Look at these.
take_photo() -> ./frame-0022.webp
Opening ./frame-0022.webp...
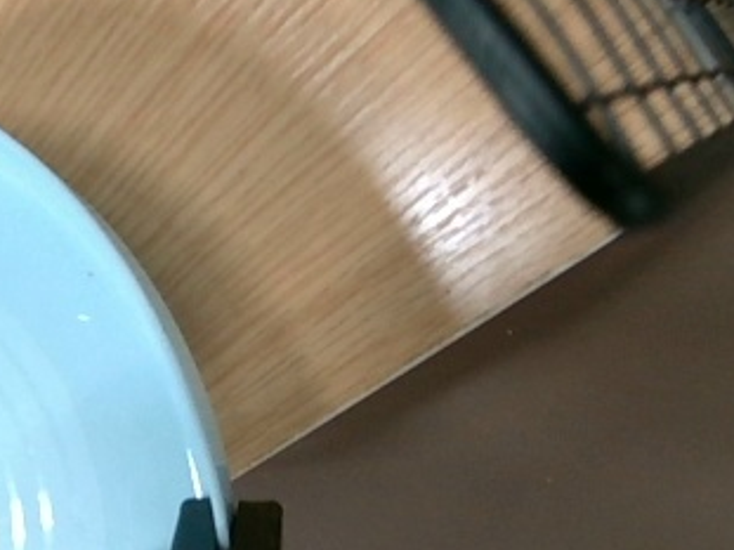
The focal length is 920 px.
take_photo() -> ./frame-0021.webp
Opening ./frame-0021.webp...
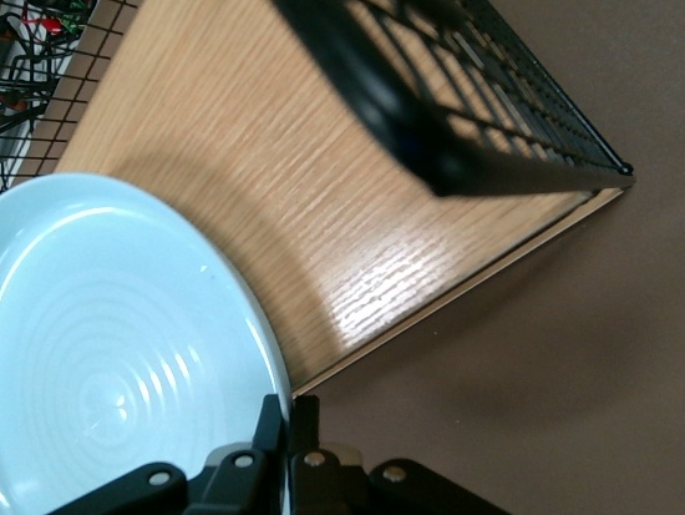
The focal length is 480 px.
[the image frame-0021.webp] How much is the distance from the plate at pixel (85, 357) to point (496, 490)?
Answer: Measured in 3D, the distance from the plate at pixel (85, 357) to point (496, 490) is 239 mm.
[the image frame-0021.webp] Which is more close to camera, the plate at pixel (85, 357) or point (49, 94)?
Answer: Of point (49, 94) and the plate at pixel (85, 357), the one nearer the lens is the plate at pixel (85, 357).
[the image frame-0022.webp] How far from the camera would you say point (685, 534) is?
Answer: From the lens, point (685, 534) is about 317 mm away.
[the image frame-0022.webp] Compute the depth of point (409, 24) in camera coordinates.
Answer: From where the picture was taken, point (409, 24) is about 158 mm away.
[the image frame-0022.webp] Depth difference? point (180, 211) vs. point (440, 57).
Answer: Taking point (440, 57) as the reference, point (180, 211) is farther away by 35 mm.
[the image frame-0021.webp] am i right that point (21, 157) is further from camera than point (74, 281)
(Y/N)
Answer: Y
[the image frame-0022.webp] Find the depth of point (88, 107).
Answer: The range from the camera to point (88, 107) is 198 mm.
